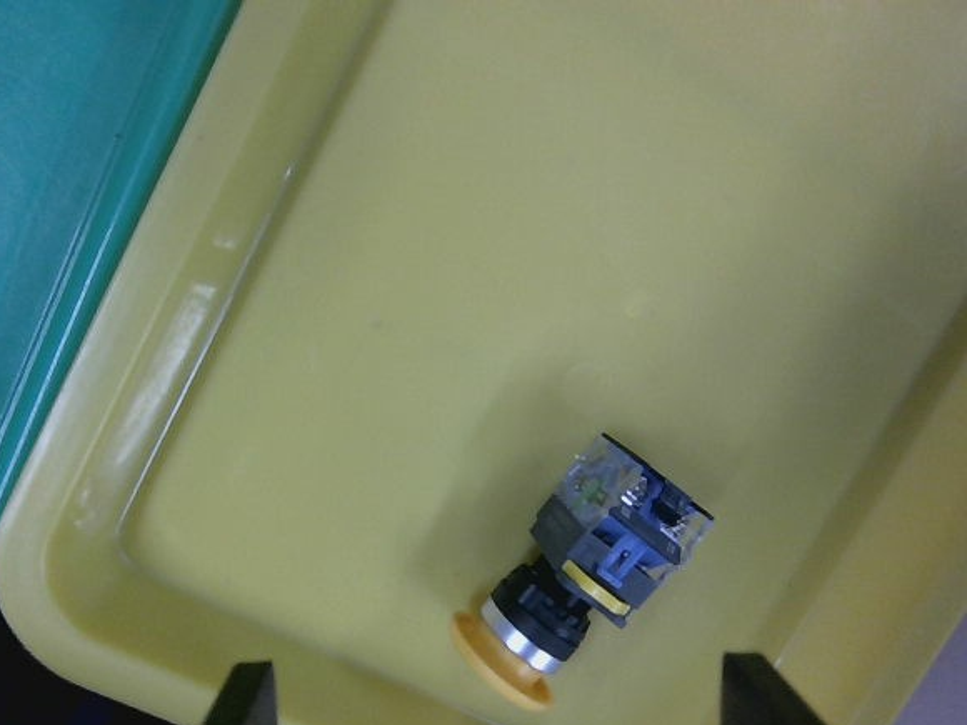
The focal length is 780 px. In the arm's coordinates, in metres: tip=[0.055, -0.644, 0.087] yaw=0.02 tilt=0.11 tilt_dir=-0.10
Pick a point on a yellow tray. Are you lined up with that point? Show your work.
Yellow tray: pixel (472, 237)
Going straight down, the gripper lands at: (444, 549)
Gap right in the image ≈ 0.010 m
Gap up in the image ≈ 0.097 m
Image right, in the arm's axes = (cos(yaw), sin(yaw)) = (cos(0.02), sin(0.02)) = (1.000, 0.020)
Image up, in the arm's axes = (-sin(yaw), cos(yaw)) = (-0.020, 1.000)
Move = gap right · image right + gap up · image up = 0.010 · (1.000, 0.020) + 0.097 · (-0.020, 1.000) = (0.008, 0.097) m
Target = tip + move = (0.055, -0.644) + (0.008, 0.097) = (0.063, -0.547) m
Distance to move = √(0.008² + 0.097²) = 0.097 m
Lined up (within 0.02 m)? 0.097 ≥ 0.02, so no
